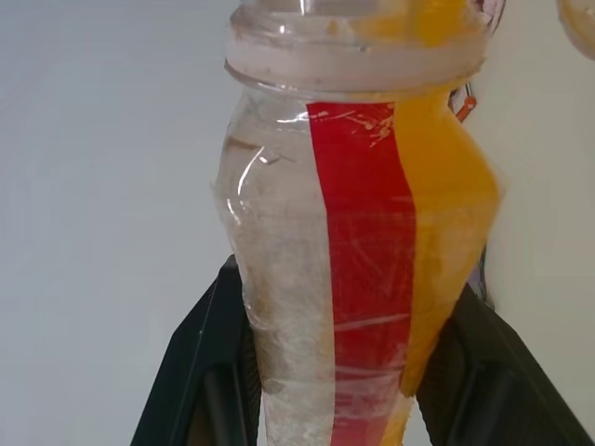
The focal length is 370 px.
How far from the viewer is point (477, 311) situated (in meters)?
0.068

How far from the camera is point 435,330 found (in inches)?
2.59

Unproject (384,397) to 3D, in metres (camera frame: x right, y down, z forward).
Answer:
(0.017, 0.035, 0.073)

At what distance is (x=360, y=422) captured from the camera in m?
0.078

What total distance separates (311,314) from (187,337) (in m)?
0.022

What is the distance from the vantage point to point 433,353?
0.226ft

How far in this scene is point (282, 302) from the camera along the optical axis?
0.210 ft

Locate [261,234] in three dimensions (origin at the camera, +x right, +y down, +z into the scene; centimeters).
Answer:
(-0.7, 0.2, 6.1)

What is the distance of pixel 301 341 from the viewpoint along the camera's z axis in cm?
6.6

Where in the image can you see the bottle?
(362, 242)

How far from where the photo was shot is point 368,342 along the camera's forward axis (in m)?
0.065

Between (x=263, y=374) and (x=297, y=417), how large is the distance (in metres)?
0.014

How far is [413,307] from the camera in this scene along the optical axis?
2.47 inches
